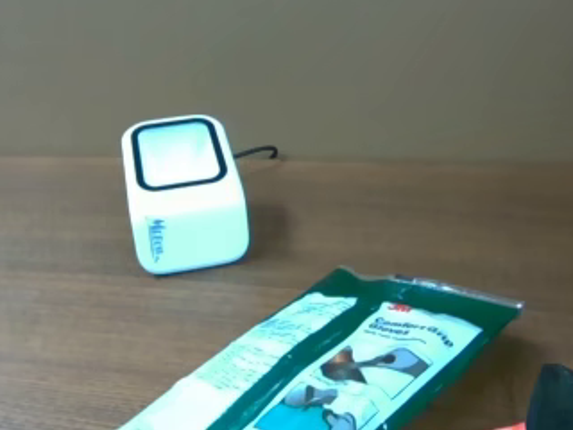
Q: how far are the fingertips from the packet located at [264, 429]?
196 millimeters
